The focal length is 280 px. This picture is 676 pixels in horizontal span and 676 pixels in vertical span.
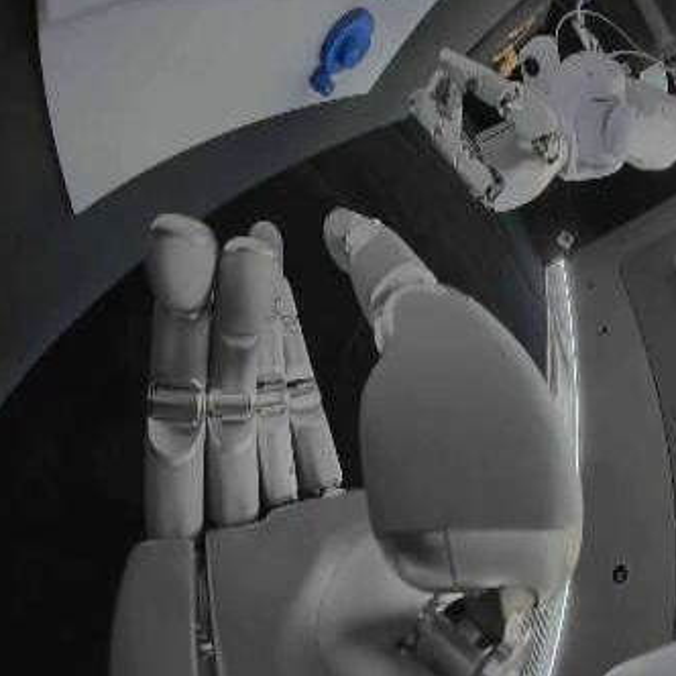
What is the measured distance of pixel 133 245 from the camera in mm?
222

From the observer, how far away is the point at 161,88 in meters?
0.12

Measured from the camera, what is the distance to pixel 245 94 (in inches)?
7.14

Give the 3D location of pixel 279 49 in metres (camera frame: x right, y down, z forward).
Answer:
(-0.047, -0.178, 0.165)

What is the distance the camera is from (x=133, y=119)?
0.12 m

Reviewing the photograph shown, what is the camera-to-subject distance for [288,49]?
171 mm

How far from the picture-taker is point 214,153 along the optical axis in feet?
0.80

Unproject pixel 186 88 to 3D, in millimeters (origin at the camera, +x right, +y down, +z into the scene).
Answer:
(-97, -126, 131)

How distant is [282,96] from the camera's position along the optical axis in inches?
8.74

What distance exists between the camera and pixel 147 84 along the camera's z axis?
0.10 meters

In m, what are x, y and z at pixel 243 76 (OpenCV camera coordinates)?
(-0.072, -0.156, 0.162)

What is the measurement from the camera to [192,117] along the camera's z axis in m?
0.16
